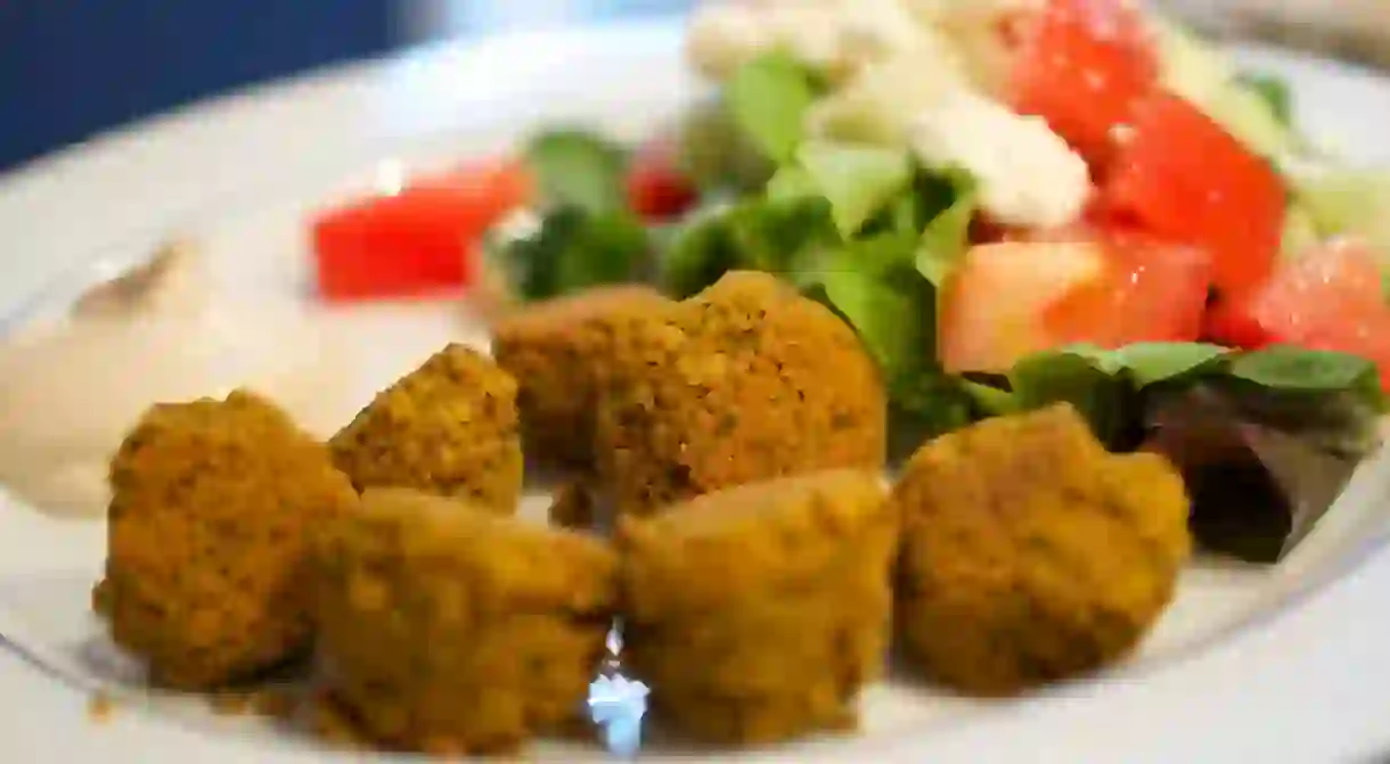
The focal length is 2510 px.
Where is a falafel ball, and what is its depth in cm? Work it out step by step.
Position in the image: (459, 623)
Edge pixels: (317, 600), (604, 645)
Span in the image = √((604 - 317)² + (645 - 600)²) = 291 px
Physical span ≈ 3.5 cm
Distance = focal length × physical span / span in the image = 2510 × 3.5 / 291 = 30.2 cm
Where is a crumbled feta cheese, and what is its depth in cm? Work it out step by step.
Position in the image: (1004, 158)
Edge pixels: (923, 108), (1081, 206)
Span in the image = √((1081 - 923)² + (206 - 108)²) = 186 px
Physical span ≈ 2.9 cm
Distance = focal length × physical span / span in the image = 2510 × 2.9 / 186 = 39.1 cm
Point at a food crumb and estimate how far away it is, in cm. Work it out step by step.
Position in the image: (254, 703)
Edge pixels: (209, 701), (295, 703)
Span in the image = √((295 - 209)² + (703 - 701)²) = 86 px
Physical span ≈ 1.1 cm
Distance = focal length × physical span / span in the image = 2510 × 1.1 / 86 = 32.1 cm
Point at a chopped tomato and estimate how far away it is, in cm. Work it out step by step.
Position in the image: (1071, 297)
Edge pixels: (942, 314), (1210, 276)
Span in the image = √((1210 - 942)² + (314 - 276)²) = 271 px
Physical span ≈ 4.0 cm
Distance = focal length × physical span / span in the image = 2510 × 4.0 / 271 = 37.0 cm
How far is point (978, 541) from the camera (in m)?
0.313
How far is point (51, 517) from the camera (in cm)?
37.4
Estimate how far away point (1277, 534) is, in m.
0.335
